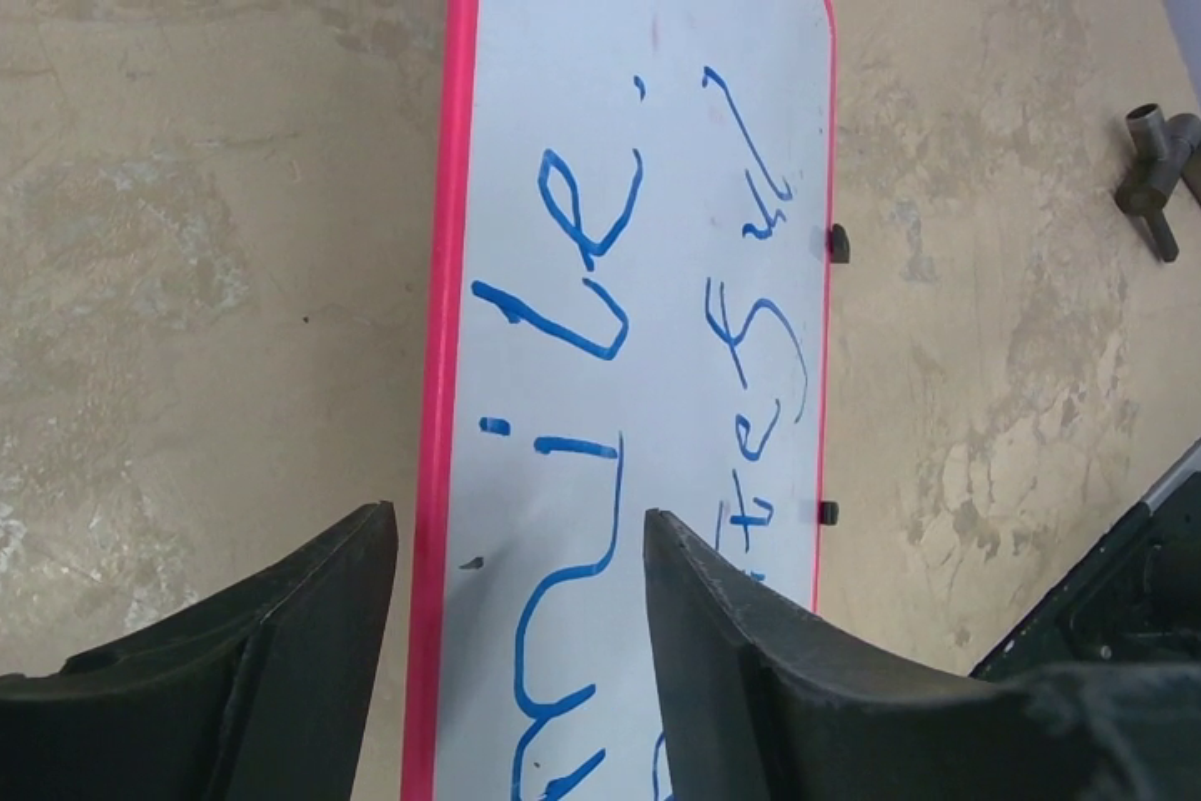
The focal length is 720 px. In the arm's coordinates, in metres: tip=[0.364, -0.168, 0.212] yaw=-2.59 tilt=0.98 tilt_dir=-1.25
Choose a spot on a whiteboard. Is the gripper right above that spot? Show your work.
Whiteboard: at (537, 100)
Spot straight below the gripper: (496, 519)
Gap right in the picture: about 0.009 m
Gap up in the picture: about 0.102 m
Picture right, in the arm's axes = (cos(yaw), sin(yaw)) = (cos(-2.59), sin(-2.59)) = (-0.852, -0.524)
Picture up, in the arm's axes = (-sin(yaw), cos(yaw)) = (0.524, -0.852)
Move = gap right * picture right + gap up * picture up = 0.009 * (-0.852, -0.524) + 0.102 * (0.524, -0.852) = (0.046, -0.092) m
New position = tip + move = (0.364, -0.168) + (0.046, -0.092) = (0.410, -0.260) m
Distance to move = sqrt(0.046^2 + (-0.092)^2) = 0.103 m
Lined up (within 0.02 m)? 0.103 >= 0.02, so no
